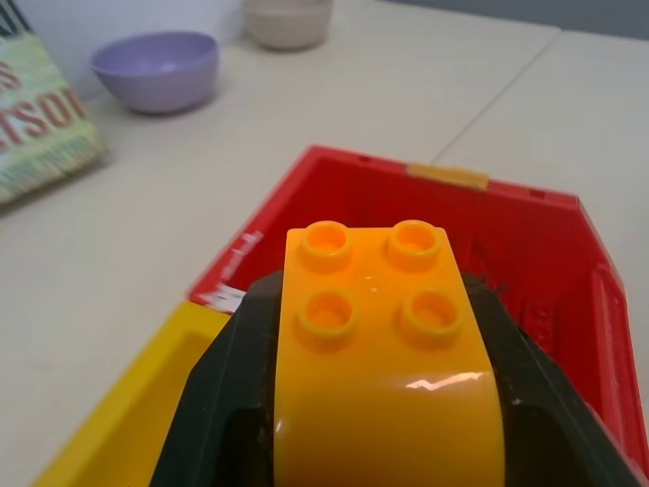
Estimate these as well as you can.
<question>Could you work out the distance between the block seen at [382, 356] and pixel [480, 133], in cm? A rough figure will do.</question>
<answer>I'd say 40 centimeters.</answer>
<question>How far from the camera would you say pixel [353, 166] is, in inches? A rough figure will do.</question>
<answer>Estimated at 9 inches.</answer>
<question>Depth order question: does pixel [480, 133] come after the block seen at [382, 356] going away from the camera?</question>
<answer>yes</answer>
